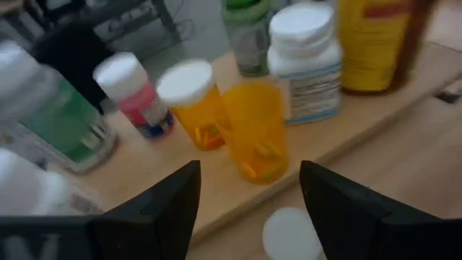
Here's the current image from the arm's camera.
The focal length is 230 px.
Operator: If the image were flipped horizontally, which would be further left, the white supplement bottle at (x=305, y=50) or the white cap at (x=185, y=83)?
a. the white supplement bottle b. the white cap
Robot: a
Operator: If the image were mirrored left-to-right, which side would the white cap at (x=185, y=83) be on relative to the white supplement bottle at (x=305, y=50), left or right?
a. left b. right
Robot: b
